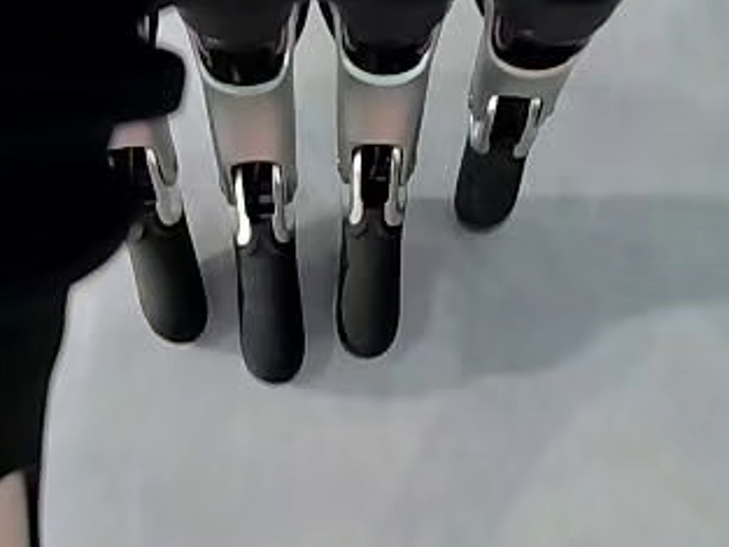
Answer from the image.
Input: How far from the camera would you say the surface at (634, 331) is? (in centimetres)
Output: 20.1 centimeters, roughly.
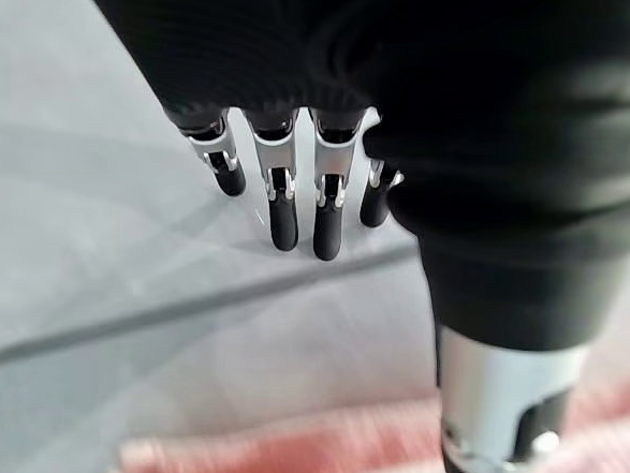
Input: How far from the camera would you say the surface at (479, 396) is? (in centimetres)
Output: 7.2 centimeters, roughly.
